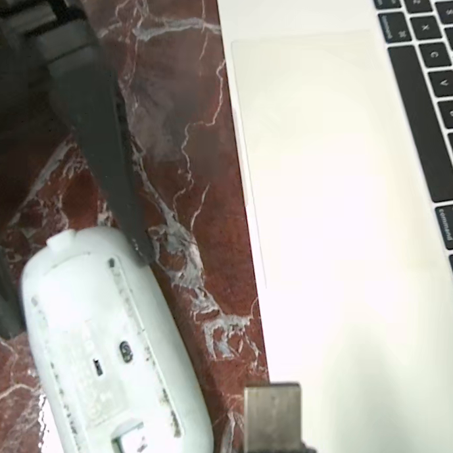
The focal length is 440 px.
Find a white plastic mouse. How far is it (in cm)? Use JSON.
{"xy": [107, 346], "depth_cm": 17.3}
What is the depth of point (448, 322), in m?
0.203
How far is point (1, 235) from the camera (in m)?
0.213
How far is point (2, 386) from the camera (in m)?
0.191
